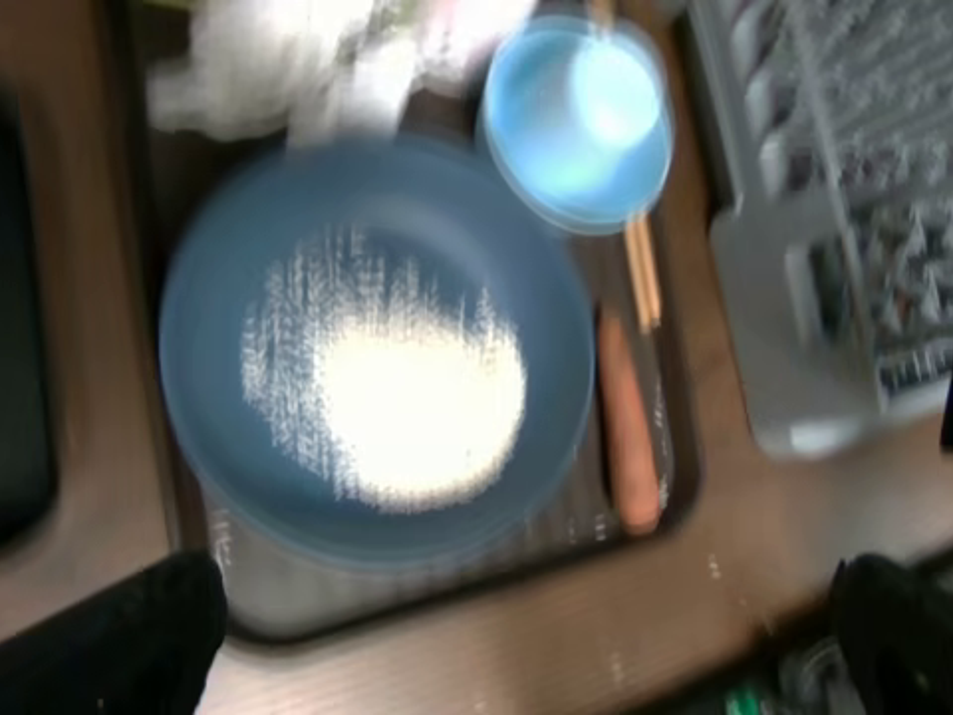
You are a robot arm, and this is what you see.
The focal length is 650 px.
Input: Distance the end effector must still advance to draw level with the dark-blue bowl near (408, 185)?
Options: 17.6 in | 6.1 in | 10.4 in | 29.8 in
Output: 10.4 in
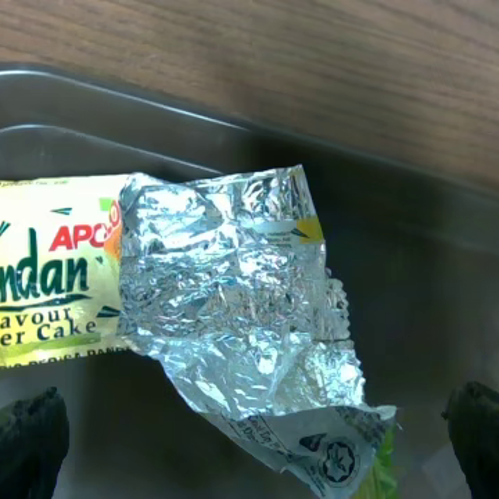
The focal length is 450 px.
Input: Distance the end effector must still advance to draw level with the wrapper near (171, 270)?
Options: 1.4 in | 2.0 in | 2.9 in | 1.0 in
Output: 2.0 in
